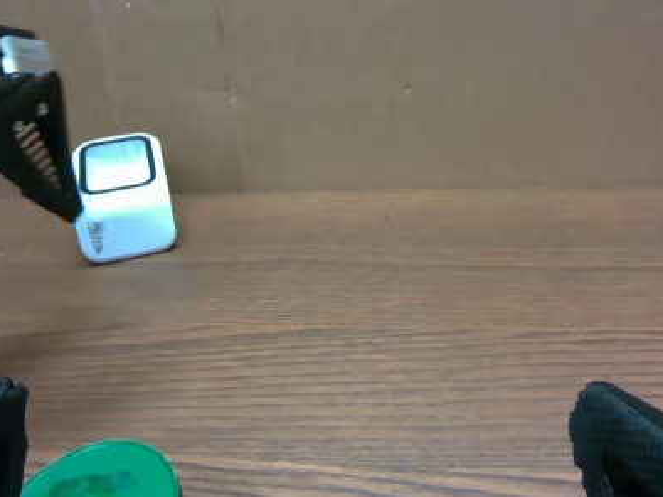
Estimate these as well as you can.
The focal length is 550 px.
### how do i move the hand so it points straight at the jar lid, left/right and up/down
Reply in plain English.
Approximately 8.2 cm left and 10.9 cm down.

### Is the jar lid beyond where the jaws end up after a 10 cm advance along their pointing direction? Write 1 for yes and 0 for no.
0

